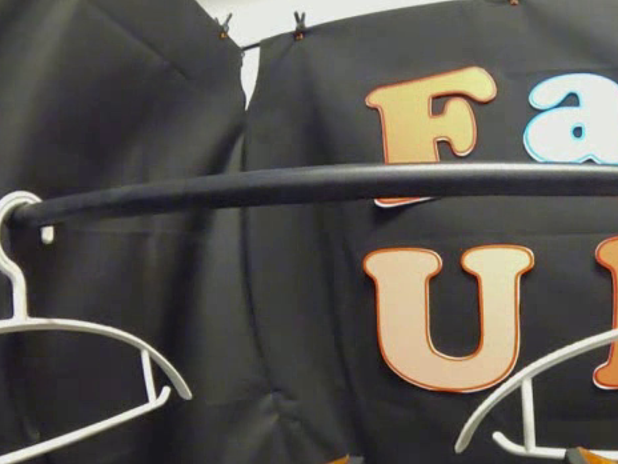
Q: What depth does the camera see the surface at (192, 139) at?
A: 91.5 cm
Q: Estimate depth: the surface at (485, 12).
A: 86.1 cm
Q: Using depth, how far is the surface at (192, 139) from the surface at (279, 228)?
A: 30.3 cm
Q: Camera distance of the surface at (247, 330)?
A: 84.6 cm
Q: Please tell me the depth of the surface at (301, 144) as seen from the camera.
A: 100.1 cm
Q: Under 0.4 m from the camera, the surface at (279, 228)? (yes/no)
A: No
